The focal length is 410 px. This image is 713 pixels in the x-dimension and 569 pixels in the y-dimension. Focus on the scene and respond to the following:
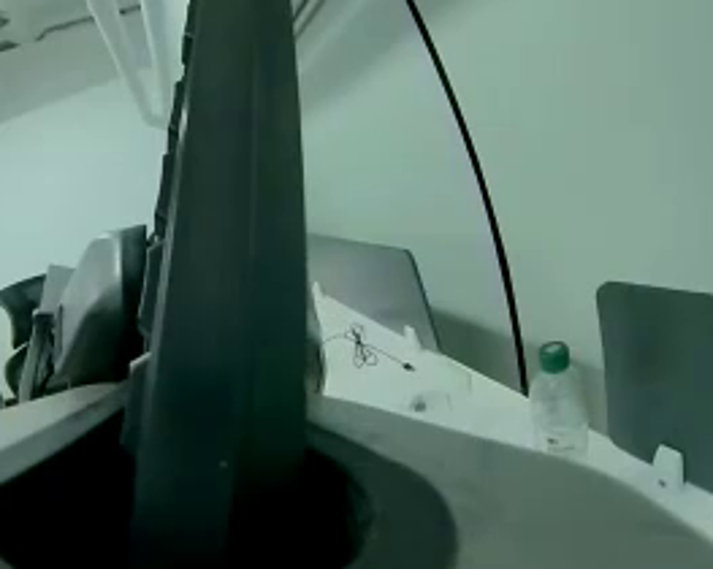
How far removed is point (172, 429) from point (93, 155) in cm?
286.3

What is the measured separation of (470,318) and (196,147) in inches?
47.96

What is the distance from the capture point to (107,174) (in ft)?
7.542

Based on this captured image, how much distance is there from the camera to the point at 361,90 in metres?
1.257

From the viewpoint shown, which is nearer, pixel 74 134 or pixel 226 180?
pixel 226 180

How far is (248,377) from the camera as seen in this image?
78 millimetres

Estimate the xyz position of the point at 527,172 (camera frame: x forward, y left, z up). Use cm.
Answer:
(87.9, -36.1, 21.2)

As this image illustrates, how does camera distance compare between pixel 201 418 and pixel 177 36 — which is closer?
pixel 201 418

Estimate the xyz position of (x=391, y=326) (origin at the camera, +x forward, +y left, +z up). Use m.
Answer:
(1.150, -0.091, -0.108)

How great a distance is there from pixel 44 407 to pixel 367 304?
3.796 feet

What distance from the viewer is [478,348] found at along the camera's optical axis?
125.2 cm

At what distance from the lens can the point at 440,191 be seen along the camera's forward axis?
1147 millimetres

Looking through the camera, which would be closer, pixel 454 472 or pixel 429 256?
pixel 454 472

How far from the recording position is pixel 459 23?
0.824 meters

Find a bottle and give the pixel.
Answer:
(551,396)

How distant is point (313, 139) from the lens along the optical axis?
1720mm

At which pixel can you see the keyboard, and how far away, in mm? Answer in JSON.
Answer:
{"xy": [229, 188], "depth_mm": 80}

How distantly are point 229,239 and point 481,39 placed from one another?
916 mm

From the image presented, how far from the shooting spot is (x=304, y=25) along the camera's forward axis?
135.1 centimetres
